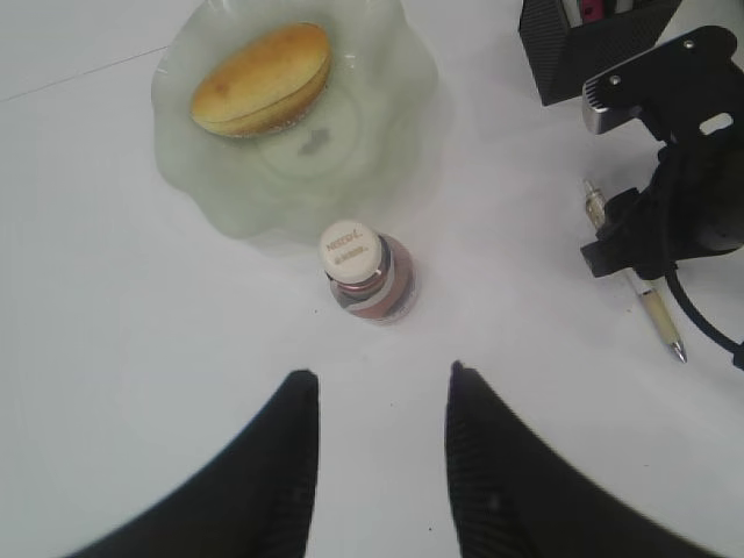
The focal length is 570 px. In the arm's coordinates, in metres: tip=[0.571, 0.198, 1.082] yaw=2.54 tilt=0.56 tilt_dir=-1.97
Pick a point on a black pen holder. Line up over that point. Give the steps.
Black pen holder: at (566, 55)
Where the gripper would land: (430, 376)
Offset right in the picture ≈ 0.094 m
Offset up in the picture ≈ 0.214 m
Picture right, in the arm's axes = (cos(yaw), sin(yaw)) = (cos(2.54), sin(2.54)) = (-0.824, 0.566)
Picture up, in the arm's axes = (-sin(yaw), cos(yaw)) = (-0.566, -0.824)
Move = offset right × picture right + offset up × picture up = 0.094 × (-0.824, 0.566) + 0.214 × (-0.566, -0.824) = (-0.199, -0.123) m
Goal = tip + move = (0.571, 0.198) + (-0.199, -0.123) = (0.372, 0.075) m
Length of the move = √((-0.199)² + (-0.123)²) = 0.234 m
Lined up to begin with (within 0.02 m)? 0.234 ≥ 0.02, so no
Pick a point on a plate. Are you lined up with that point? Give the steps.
Plate: at (298, 179)
Where the gripper would land: (430, 376)
Offset right in the picture ≈ -0.108 m
Offset up in the picture ≈ 0.159 m
Picture right, in the arm's axes = (cos(yaw), sin(yaw)) = (cos(2.54), sin(2.54)) = (-0.824, 0.566)
Picture up, in the arm's axes = (-sin(yaw), cos(yaw)) = (-0.566, -0.824)
Move = offset right × picture right + offset up × picture up = -0.108 × (-0.824, 0.566) + 0.159 × (-0.566, -0.824) = (-0.001, -0.192) m
Goal = tip + move = (0.571, 0.198) + (-0.001, -0.192) = (0.570, 0.006) m
Length of the move = √((-0.001)² + (-0.192)²) = 0.192 m
Lined up (within 0.02 m)? 0.192 ≥ 0.02, so no
